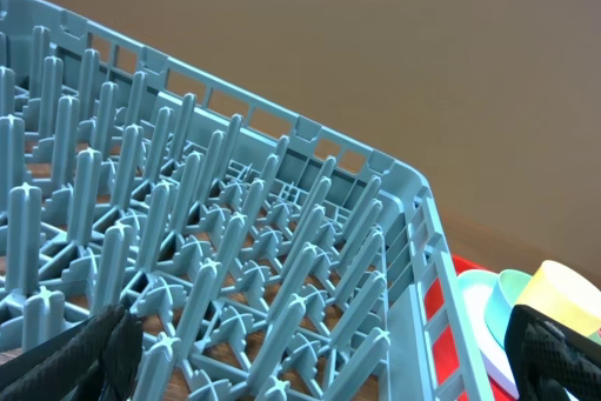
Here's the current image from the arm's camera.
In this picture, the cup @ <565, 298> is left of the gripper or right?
right
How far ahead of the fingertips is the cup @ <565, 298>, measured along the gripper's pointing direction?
20.6 centimeters
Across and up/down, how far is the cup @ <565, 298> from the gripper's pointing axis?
right 22.8 centimeters; down 17.7 centimeters
